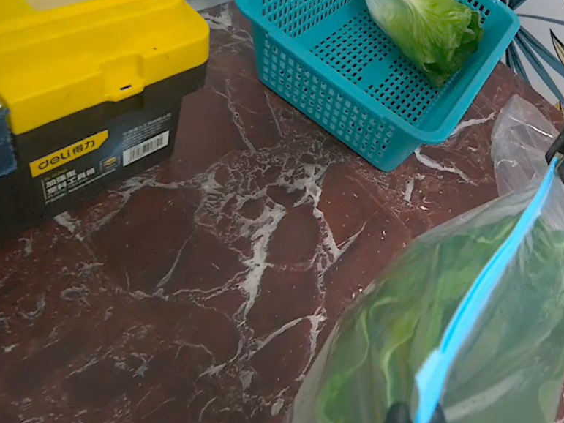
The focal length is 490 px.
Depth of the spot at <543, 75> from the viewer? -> Its depth is about 75.4 cm.
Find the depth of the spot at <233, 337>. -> Around 44.4 cm.
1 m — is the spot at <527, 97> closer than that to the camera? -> Yep
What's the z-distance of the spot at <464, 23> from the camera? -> Somewhere near 60.8 cm.
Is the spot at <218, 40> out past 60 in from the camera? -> Nope
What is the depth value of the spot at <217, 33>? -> Close to 63.5 cm.
